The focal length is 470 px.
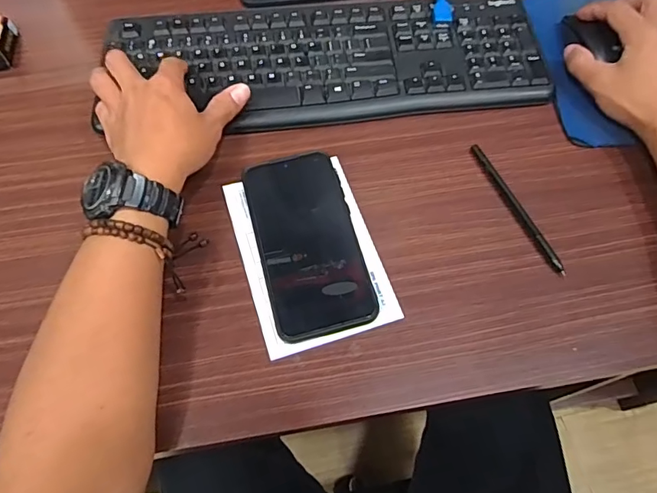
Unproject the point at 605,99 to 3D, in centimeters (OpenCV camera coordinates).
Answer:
(25.0, -13.3, 42.7)

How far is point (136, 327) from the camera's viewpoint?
30.2cm

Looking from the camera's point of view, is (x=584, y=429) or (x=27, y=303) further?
(x=584, y=429)

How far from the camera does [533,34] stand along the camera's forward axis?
48.6 centimetres

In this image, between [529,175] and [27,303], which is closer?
[27,303]

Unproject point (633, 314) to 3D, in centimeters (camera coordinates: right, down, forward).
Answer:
(23.9, 5.4, 36.7)

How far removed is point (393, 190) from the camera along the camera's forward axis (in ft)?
1.369

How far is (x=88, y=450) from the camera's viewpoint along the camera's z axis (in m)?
0.265

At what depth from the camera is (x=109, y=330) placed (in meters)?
0.290

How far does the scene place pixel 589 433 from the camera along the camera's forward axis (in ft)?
3.466

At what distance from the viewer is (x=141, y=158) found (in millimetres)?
336

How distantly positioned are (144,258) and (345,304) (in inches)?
5.76

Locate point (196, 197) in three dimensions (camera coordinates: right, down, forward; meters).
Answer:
(-0.118, -0.044, 0.418)

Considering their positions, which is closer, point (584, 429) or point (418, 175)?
point (418, 175)

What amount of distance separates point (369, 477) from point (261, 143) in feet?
2.532

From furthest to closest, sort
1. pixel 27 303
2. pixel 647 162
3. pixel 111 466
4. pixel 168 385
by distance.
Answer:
pixel 647 162 → pixel 27 303 → pixel 168 385 → pixel 111 466

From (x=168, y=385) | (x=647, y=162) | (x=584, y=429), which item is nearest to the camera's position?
(x=168, y=385)

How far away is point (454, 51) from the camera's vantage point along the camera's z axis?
0.470 metres

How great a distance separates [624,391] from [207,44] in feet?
3.492

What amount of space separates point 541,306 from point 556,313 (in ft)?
0.038

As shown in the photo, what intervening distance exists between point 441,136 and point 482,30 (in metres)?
0.135

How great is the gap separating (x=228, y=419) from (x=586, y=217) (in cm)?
34.2

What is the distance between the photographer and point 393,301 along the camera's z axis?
1.212ft
